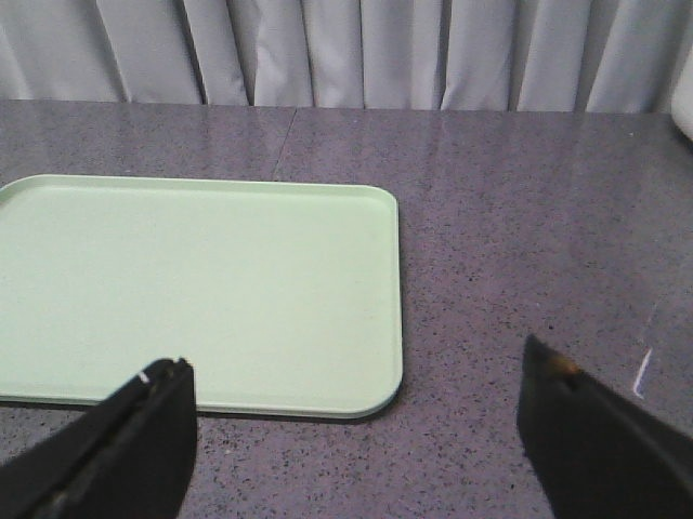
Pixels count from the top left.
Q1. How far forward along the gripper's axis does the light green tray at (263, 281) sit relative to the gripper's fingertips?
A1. 28.2 centimeters in the pointing direction.

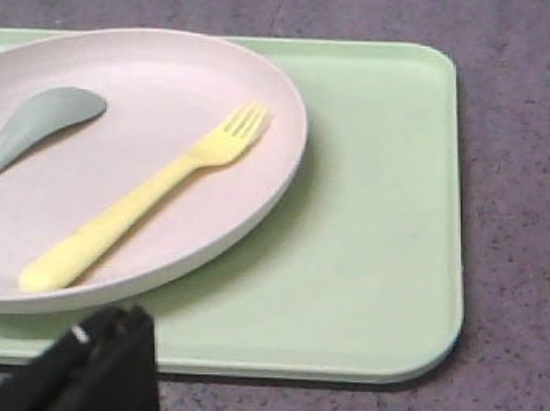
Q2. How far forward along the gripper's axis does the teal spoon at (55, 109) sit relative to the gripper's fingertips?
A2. 32.3 centimeters in the pointing direction.

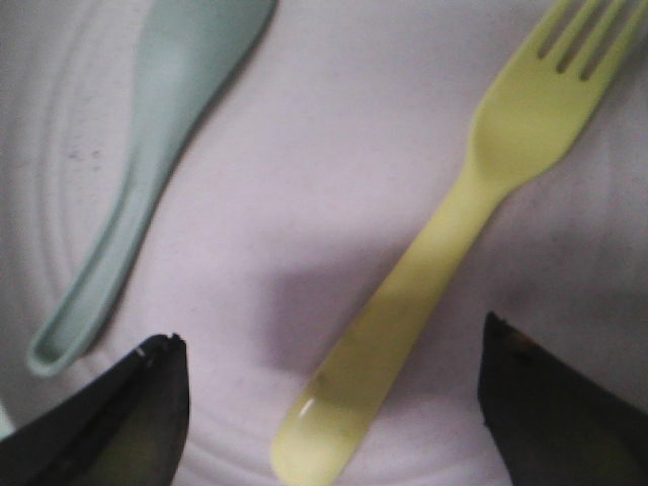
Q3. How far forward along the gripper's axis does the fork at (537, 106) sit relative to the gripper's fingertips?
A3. 4.1 centimeters in the pointing direction.

